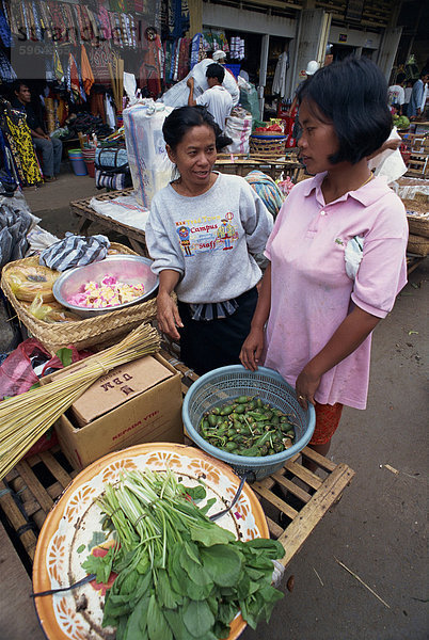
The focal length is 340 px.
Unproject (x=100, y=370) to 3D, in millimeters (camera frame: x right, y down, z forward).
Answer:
(-441, 197, 1319)

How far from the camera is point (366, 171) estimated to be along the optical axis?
1.17m

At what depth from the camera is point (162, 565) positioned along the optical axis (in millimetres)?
891

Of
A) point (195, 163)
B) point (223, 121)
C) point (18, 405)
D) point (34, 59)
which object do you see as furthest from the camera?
point (34, 59)

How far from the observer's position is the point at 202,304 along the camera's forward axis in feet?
6.61

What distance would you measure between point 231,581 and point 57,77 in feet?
30.1

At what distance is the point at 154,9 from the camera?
732 centimetres

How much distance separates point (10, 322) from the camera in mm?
2355

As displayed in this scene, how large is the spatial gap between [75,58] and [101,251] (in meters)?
7.44

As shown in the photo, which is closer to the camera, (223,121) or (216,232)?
(216,232)

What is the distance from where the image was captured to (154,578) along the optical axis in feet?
2.89

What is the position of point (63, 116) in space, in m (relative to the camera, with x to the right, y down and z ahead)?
(-3.73, -5.02, 8.40)

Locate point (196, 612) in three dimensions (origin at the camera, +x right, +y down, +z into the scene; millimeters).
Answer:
(-42, 700, 813)

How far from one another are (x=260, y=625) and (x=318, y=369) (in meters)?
1.42

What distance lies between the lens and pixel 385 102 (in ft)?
3.38

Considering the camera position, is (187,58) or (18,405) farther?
(187,58)

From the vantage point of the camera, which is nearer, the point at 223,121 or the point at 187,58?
the point at 223,121

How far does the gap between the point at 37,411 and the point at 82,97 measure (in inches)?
345

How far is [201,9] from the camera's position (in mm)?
7699

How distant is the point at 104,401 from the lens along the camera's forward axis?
123cm

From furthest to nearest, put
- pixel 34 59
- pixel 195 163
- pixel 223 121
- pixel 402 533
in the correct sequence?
pixel 34 59 → pixel 223 121 → pixel 402 533 → pixel 195 163

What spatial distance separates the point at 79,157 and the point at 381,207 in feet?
28.8

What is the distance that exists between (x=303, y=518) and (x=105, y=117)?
9.85 m
